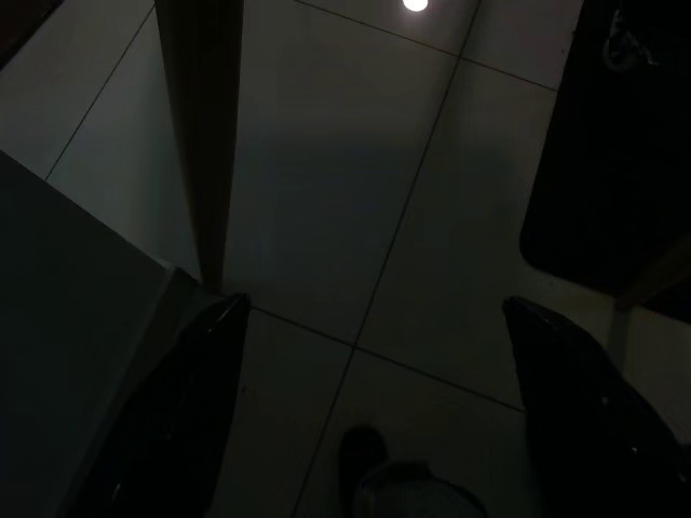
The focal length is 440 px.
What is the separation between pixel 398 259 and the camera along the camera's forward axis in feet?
2.432

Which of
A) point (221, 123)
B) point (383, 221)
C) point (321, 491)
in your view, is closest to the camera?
point (221, 123)

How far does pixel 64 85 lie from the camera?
814 millimetres

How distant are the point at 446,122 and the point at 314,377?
0.516 m

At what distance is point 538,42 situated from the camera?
2.864ft

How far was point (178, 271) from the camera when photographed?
61.8 centimetres

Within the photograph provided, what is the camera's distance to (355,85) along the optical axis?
83.3 centimetres

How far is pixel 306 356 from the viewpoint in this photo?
26.91 inches

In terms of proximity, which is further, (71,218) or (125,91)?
(125,91)

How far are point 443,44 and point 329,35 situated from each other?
223 millimetres

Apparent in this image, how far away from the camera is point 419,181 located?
0.787 m

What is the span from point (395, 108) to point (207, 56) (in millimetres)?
598

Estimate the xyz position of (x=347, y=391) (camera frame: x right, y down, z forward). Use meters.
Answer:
(-0.003, 0.204, 0.671)

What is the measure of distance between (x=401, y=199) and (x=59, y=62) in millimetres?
692

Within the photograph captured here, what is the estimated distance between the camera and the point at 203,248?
52.9cm

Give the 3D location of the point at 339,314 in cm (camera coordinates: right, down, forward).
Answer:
(-1.5, 9.1, 70.6)

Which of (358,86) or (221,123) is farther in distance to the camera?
(358,86)

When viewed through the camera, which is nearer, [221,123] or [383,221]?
[221,123]

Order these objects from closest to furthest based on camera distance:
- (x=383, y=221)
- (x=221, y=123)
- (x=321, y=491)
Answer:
(x=221, y=123) < (x=321, y=491) < (x=383, y=221)

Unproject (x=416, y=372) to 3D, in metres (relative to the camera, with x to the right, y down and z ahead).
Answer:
(0.104, 0.179, 0.685)

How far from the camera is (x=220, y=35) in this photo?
0.268 metres

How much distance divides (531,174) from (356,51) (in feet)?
1.334

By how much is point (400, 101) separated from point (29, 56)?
0.703m
